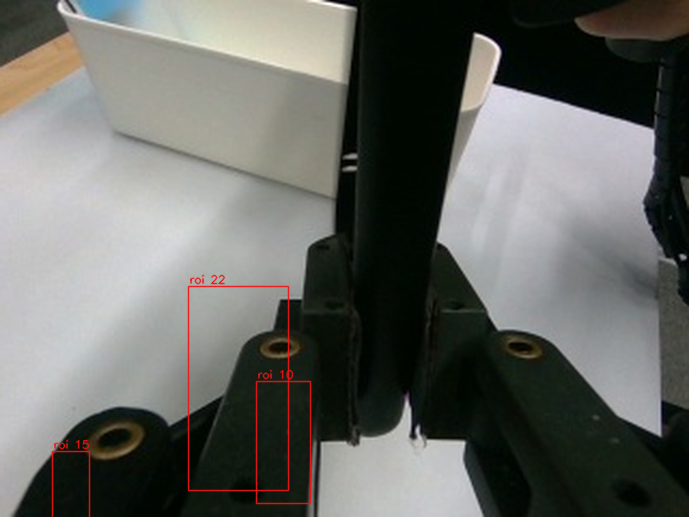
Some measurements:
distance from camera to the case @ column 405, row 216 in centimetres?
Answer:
Somewhere near 7.0 centimetres.
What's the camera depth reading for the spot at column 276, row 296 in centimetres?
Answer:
Depth: 27.6 centimetres.
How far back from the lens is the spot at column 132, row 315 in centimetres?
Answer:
26.0 centimetres.
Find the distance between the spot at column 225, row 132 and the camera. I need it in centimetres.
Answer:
Depth: 31.5 centimetres.
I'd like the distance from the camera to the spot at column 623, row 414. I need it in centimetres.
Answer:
24.9 centimetres or so.
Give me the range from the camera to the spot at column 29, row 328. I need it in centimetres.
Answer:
It's roughly 24.9 centimetres from the lens.
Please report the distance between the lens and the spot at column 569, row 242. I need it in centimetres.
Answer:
I'd estimate 32.7 centimetres.
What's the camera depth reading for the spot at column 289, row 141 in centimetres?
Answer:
Approximately 30.0 centimetres.
